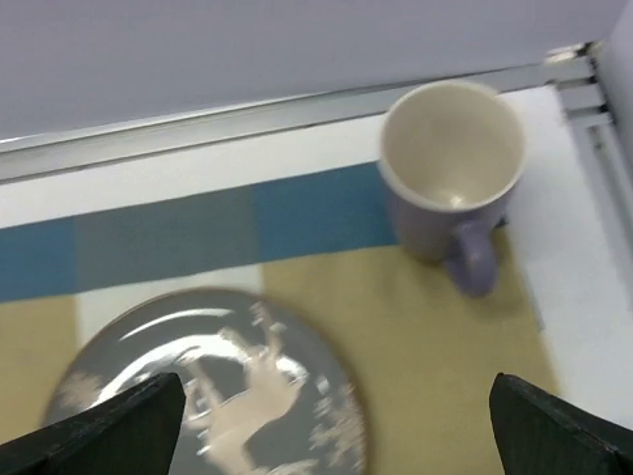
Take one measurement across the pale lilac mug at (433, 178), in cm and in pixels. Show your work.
True span ≈ 7.1 cm
Opposite edges: (378, 164), (508, 198)
Span in the image = √((508 − 378)² + (198 − 164)²) = 134 px
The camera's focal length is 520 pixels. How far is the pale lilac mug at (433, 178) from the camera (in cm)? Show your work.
Depth = focal length × true span ÷ span in the image = 520 × 7.1 ÷ 134 = 27.6 cm
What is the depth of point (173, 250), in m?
0.38
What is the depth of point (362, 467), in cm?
30.7
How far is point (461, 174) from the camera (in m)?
0.31
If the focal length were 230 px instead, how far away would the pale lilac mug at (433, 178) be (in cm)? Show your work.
Depth = focal length × true span ÷ span in the image = 230 × 7.1 ÷ 134 = 12.2 cm
